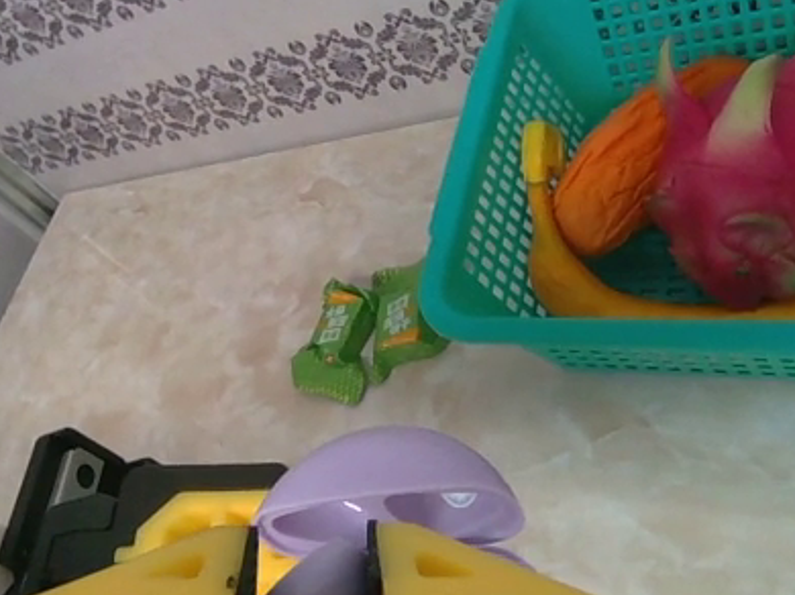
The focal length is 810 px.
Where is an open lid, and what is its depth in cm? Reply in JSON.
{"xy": [390, 500], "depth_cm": 13.3}
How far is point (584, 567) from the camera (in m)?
0.395
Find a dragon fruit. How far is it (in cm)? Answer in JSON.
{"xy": [777, 184], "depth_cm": 35.3}
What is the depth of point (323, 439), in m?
0.522
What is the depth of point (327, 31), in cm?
59.6
